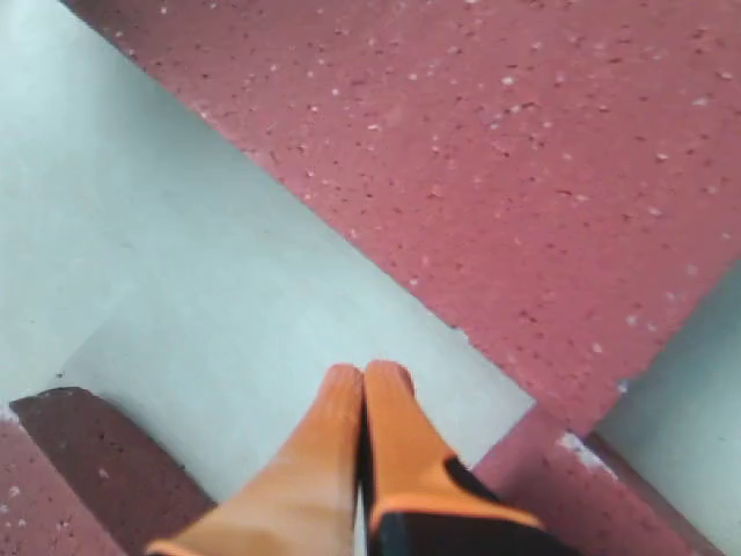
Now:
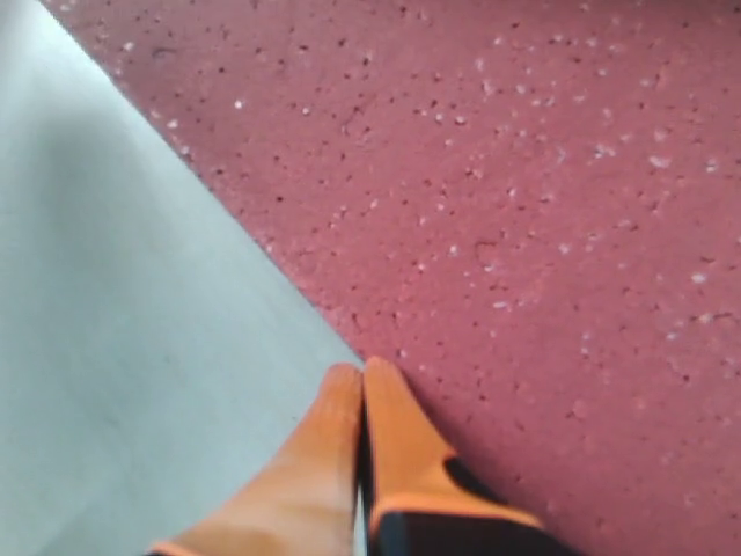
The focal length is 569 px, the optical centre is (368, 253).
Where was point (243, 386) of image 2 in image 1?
[235, 217]
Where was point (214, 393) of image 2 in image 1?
[214, 224]
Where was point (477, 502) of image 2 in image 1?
on the gripper
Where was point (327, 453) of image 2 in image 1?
on the gripper
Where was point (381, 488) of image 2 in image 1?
on the gripper
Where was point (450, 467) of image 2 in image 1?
on the gripper
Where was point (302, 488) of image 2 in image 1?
on the gripper
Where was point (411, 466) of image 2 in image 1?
on the gripper
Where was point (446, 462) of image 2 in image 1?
on the gripper
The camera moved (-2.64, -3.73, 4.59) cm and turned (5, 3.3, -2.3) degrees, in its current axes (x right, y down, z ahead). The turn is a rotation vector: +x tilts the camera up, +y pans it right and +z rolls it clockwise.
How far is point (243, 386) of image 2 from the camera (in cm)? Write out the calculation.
Match in image 1: (235, 217)
Lens distortion: small
Corrected for the turn = (235, 217) rotated by (-5, -3.3, 2.3) degrees = (201, 260)
Disparity in y = 260 - 386 = -126 px
Pixels from centre = 260 - 253 = 7 px
Depth = (focal length * move down - pixels from centre * move ahead) / disparity = (569 * (-3.73) - 7 * 4.59) / (-126) = (-2122.37 - 32.13) / (-126) = -2154.5 / (-126) = 17.1 cm
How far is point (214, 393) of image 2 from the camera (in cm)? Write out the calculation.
Match in image 1: (214, 224)
Lens distortion: small
Corrected for the turn = (214, 224) rotated by (-5, -3.3, 2.3) degrees = (179, 267)
Disparity in y = 267 - 393 = -126 px
Pixels from centre = 267 - 253 = 14 px
Depth = (focal length * move down - pixels from centre * move ahead) / disparity = (569 * (-3.73) - 14 * 4.59) / (-126) = (-2122.37 - 64.26) / (-126) = -2186.63 / (-126) = 17.4 cm
